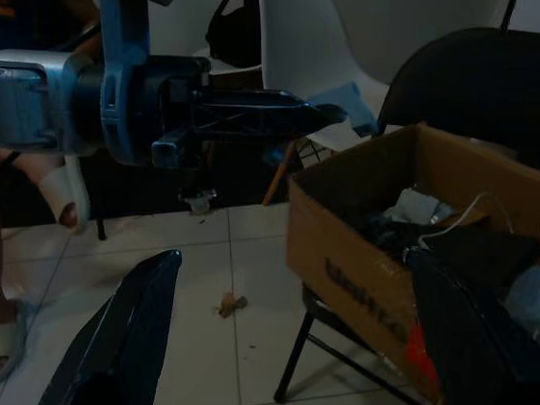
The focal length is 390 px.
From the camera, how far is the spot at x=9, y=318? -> 1006 mm
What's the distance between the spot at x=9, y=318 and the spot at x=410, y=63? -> 1134 mm
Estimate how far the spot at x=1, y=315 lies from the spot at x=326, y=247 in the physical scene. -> 925 mm
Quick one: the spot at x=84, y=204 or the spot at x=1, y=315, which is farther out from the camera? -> the spot at x=1, y=315
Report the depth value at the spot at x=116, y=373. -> 68 mm
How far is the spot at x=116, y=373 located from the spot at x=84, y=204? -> 864 mm
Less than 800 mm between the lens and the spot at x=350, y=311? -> yes
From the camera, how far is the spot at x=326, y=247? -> 538 mm
